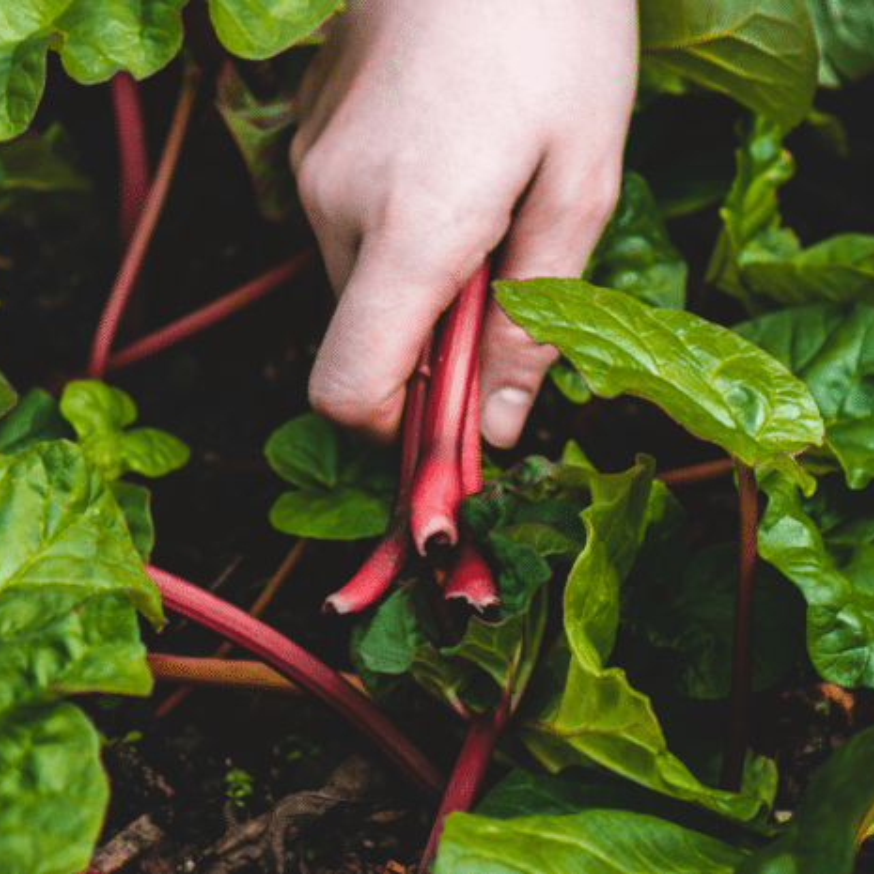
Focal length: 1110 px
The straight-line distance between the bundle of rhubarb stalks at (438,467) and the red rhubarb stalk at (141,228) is 18.5 centimetres.
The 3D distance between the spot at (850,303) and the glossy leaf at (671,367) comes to 13.3 centimetres.
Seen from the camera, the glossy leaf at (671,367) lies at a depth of 30.4 centimetres.
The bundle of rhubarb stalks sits 34.1 centimetres from the camera.
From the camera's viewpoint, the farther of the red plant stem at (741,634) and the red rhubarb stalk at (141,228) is the red rhubarb stalk.
